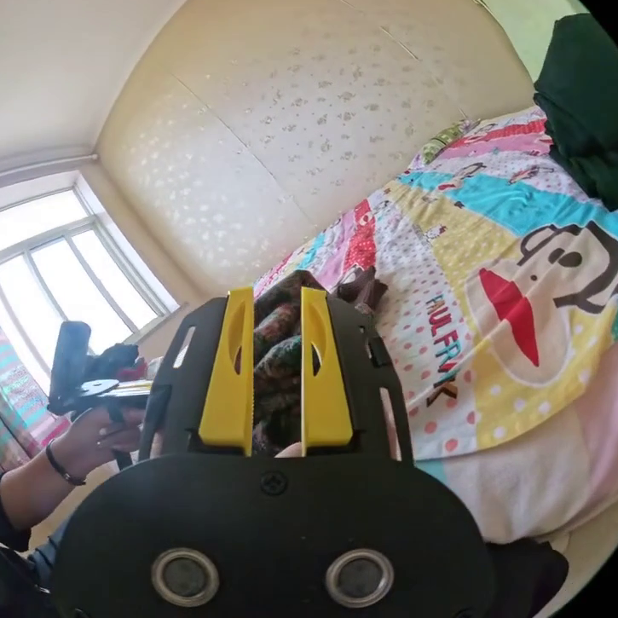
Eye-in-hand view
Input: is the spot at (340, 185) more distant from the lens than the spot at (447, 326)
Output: yes
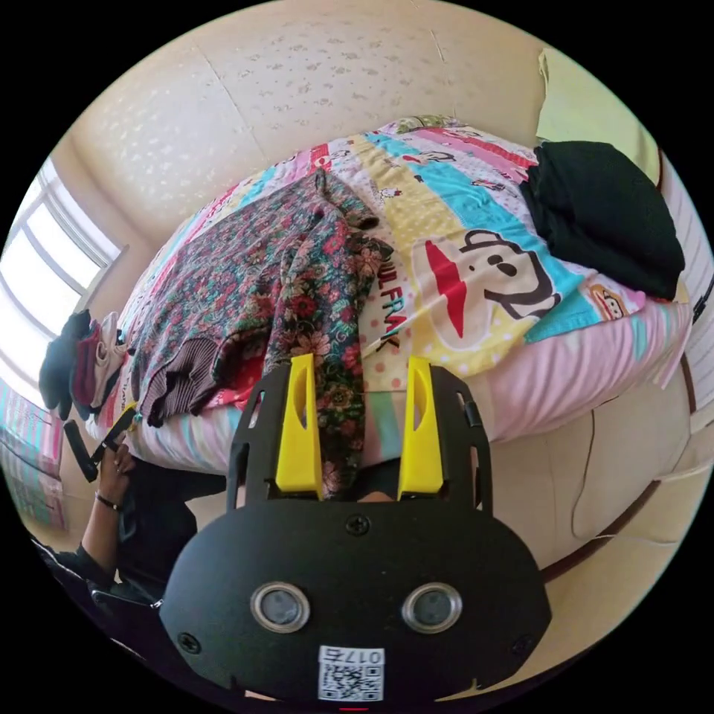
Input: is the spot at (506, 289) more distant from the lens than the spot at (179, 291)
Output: no
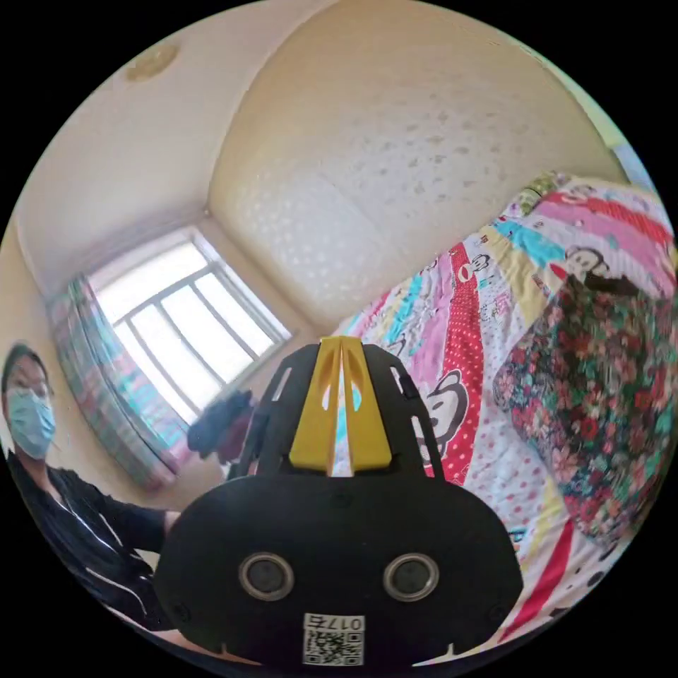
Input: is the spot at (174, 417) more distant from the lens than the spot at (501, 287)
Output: yes
